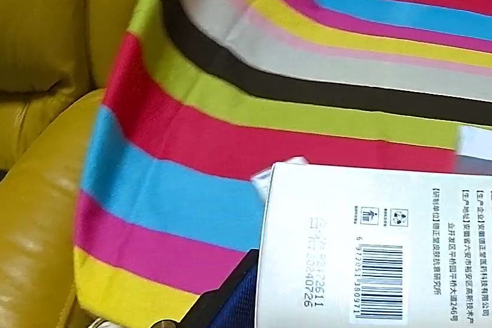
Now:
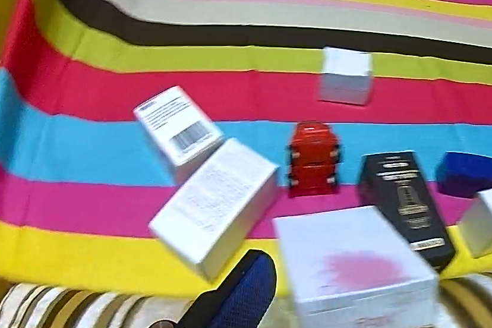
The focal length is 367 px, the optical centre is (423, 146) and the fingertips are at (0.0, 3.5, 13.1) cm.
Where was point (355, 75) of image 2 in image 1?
out of view
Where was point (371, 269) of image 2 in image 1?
out of view
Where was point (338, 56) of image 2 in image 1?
[474, 135]
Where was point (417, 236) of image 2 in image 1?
out of view
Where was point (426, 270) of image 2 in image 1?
out of view
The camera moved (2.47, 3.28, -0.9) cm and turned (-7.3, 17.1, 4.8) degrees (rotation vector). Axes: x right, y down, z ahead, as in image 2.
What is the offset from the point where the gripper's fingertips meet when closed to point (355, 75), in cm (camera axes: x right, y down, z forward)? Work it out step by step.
In image 1: out of view, so can't triangulate
Estimated depth ≈ 30.6 cm
Right of the camera ≈ -5.9 cm
Down from the camera ≈ -6.1 cm
Offset = (right, down, depth) − fingertips = (-5.9, -6.1, 30.6) − (0.0, 3.5, 13.1) = (-5.9, -9.6, 17.5) cm
Between the fingers? no
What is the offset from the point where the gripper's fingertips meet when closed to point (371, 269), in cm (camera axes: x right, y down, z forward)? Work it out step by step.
In image 1: out of view, so can't triangulate
Estimated depth ≈ 16.2 cm
Right of the camera ≈ -2.4 cm
Down from the camera ≈ 5.7 cm
Offset = (right, down, depth) − fingertips = (-2.4, 5.7, 16.2) − (0.0, 3.5, 13.1) = (-2.4, 2.2, 3.1) cm
Between the fingers? no
